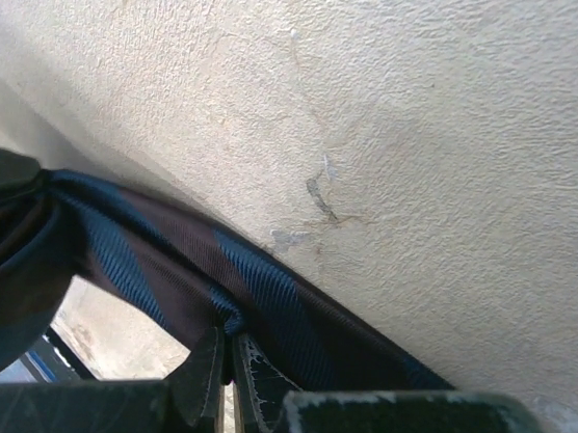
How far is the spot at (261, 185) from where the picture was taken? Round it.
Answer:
0.12 m.
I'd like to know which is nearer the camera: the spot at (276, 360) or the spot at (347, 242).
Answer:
Pretty sure it's the spot at (347, 242).
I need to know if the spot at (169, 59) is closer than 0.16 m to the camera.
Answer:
yes
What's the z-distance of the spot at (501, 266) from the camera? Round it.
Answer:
Around 0.09 m.
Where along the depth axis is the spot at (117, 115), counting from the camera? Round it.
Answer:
Depth: 0.14 m.
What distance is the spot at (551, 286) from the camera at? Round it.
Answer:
Roughly 0.08 m from the viewpoint.
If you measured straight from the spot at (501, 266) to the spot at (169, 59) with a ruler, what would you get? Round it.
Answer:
Somewhere around 0.09 m.
